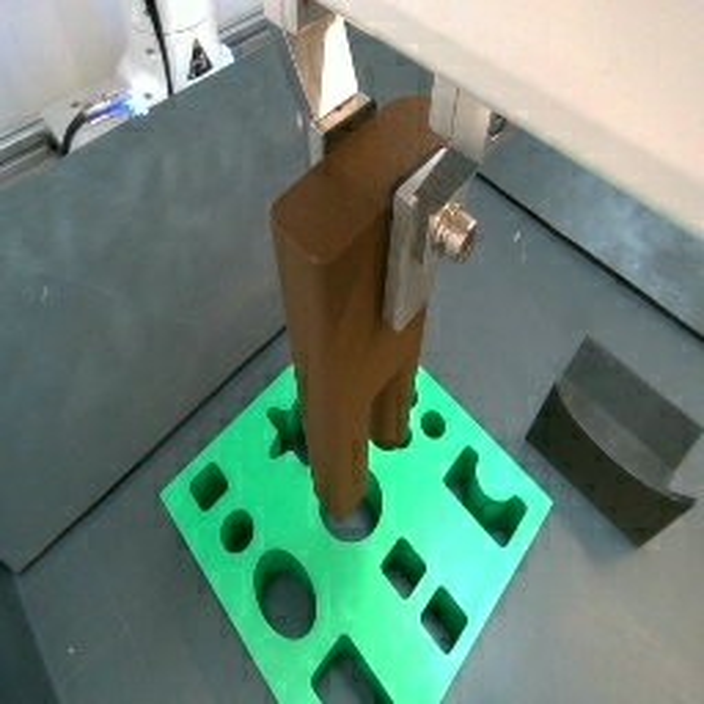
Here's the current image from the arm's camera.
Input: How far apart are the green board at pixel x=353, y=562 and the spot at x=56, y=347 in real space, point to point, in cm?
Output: The distance of the green board at pixel x=353, y=562 from the spot at x=56, y=347 is about 28.7 cm.
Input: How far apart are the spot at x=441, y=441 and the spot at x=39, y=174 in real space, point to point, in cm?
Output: The distance of the spot at x=441, y=441 from the spot at x=39, y=174 is about 37.9 cm.
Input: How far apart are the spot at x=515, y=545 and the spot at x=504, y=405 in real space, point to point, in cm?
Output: The distance of the spot at x=515, y=545 from the spot at x=504, y=405 is about 14.0 cm.
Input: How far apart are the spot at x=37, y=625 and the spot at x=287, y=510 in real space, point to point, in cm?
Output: The distance of the spot at x=37, y=625 from the spot at x=287, y=510 is about 21.9 cm.
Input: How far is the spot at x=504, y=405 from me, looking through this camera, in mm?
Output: Relative to the camera, the spot at x=504, y=405 sits at a depth of 451 mm.
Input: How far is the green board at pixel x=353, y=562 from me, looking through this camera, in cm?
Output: Seen from the camera, the green board at pixel x=353, y=562 lies at a depth of 32.8 cm.
